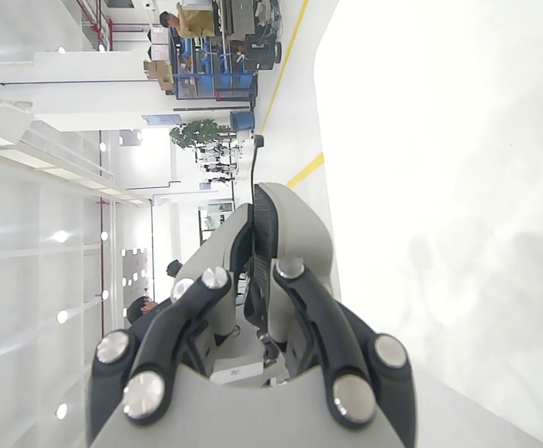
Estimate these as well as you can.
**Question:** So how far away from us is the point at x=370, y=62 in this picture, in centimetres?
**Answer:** 39.7cm

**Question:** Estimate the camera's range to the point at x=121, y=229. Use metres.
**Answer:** 7.179m

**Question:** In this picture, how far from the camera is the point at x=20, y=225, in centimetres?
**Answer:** 488.4cm

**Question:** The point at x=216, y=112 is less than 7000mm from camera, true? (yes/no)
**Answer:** yes

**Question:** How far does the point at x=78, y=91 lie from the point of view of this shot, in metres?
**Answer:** 4.473m

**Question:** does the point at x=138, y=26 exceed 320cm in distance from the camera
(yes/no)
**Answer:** yes

